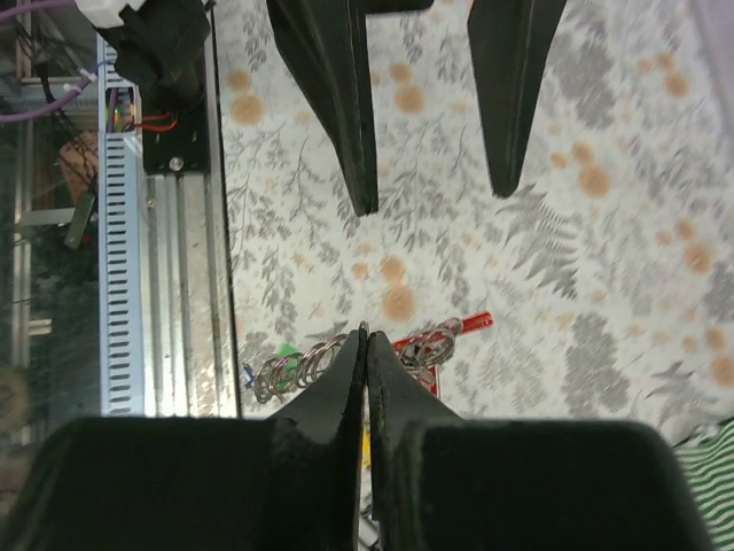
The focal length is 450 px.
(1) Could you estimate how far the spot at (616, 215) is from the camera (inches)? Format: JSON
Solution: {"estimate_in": 22.9}
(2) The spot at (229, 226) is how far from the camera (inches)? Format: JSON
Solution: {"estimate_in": 19.6}
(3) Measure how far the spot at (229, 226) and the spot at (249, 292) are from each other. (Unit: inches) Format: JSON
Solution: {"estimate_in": 3.1}
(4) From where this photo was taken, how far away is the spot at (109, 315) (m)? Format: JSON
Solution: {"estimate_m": 0.460}
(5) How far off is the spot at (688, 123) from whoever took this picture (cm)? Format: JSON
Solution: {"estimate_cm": 63.3}
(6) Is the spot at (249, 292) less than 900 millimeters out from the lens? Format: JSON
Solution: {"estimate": true}
